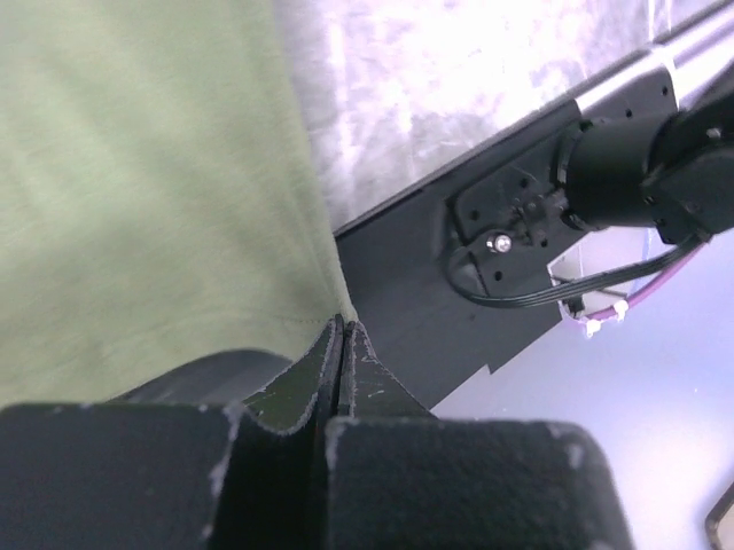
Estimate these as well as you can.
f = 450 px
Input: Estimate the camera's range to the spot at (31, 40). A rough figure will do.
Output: 6 in
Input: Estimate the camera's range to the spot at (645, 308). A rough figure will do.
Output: 14 in
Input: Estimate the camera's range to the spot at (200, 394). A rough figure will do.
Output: 8 in
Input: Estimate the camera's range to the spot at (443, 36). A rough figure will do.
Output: 9 in
